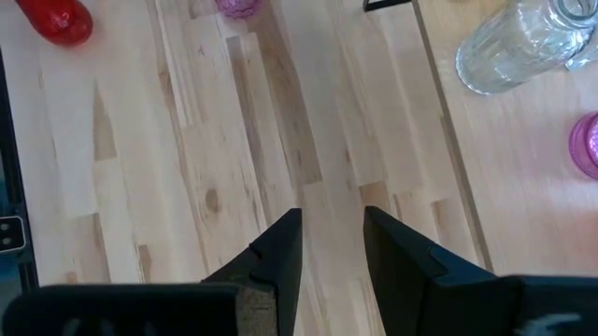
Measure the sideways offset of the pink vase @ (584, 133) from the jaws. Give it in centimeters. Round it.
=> 23 cm right
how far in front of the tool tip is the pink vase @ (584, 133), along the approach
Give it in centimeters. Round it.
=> around 16 cm
